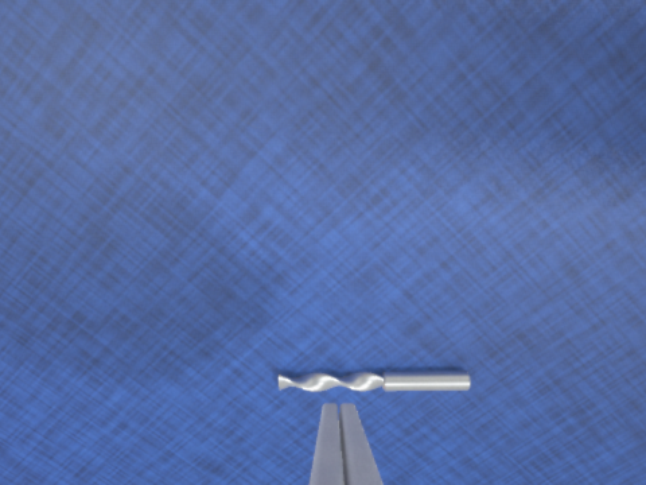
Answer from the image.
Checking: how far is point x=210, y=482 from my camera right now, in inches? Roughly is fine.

Estimated at 9 in.

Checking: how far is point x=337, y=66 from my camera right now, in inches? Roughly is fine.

Estimated at 6 in.

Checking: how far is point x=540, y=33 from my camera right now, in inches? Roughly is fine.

Estimated at 6 in.

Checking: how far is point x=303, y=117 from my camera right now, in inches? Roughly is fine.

Estimated at 6 in.

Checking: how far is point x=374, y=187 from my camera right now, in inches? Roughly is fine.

Estimated at 7 in.

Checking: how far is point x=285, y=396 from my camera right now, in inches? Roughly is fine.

Estimated at 8 in.

